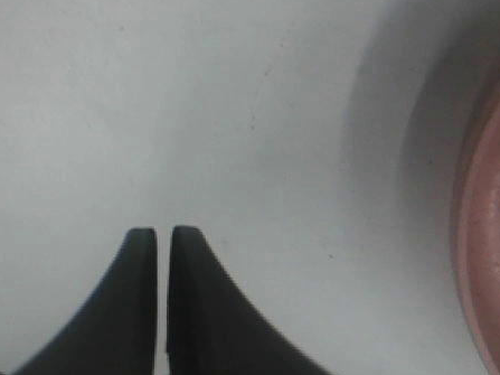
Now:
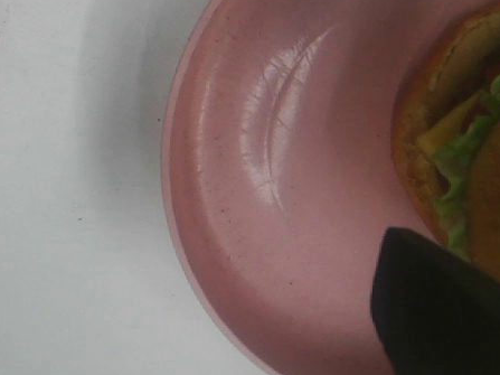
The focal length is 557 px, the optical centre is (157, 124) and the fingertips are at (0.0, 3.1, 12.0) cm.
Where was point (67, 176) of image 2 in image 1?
[322, 211]
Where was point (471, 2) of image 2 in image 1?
out of view
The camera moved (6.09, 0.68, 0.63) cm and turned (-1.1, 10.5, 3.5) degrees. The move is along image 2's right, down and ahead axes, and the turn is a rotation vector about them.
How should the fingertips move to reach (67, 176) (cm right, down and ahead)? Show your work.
In image 1: (322, 211)
Lens distortion: small
Corrected for the turn = (322, 211) rotated by (1.1, -10.5, -3.5) degrees = (220, 190)
Shift in x = 220 − 67 = 153 px
Pixels from centre = 220 − 157 = 63 px
Depth = (focal length × move right − pixels from centre × move ahead) ÷ shift = (557 × 6.09 − 63 × 0.63) ÷ 153 = (3392.13 − 39.69) ÷ 153 = 3352.44 ÷ 153 = 21.9 cm
Right of the camera = (x − centre x) × depth ÷ focal length = (67 − 157) × 21.9 ÷ 557 = -3.5 cm
Down from the camera = (y − centre y) × depth ÷ focal length = (176 − 124) × 21.9 ÷ 557 = 2.0 cm
From the fingertips = (right, down, depth) − fingertips = (-3.5, 2.0, 21.9) − (0.0, 3.1, 12.0) = (-3.5, -1.1, 9.9) cm
Between the fingers? no
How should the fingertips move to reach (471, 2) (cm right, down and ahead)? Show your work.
In image 1: out of view, so can't triangulate
Depth by eye ≈ 20.9 cm
Right of the camera ≈ 11.6 cm
Down from the camera ≈ -4.5 cm
From the fingertips = (right, down, depth) − fingertips = (11.6, -4.5, 20.9) − (0.0, 3.1, 12.0) = (11.6, -7.6, 8.9) cm
Between the fingers? no
